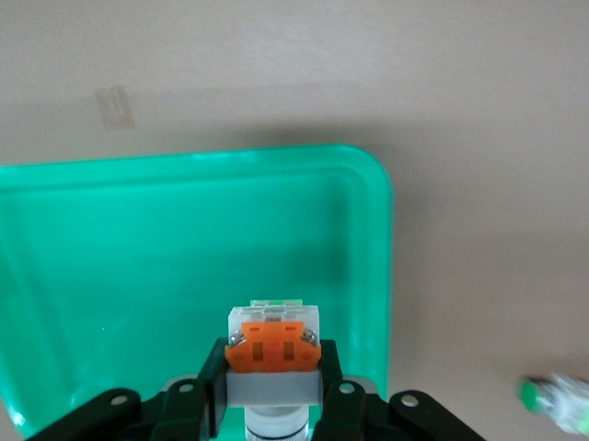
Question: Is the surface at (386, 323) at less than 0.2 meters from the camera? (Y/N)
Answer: N

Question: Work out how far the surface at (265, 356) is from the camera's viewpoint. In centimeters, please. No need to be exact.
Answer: Looks like 14 centimeters.

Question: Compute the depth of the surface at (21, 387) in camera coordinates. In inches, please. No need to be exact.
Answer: It's about 12 inches away.

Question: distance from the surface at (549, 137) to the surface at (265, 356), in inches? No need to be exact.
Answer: Approximately 10 inches.

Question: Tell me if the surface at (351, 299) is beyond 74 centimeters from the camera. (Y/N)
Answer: N

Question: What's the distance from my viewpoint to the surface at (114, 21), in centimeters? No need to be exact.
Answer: About 24 centimeters.

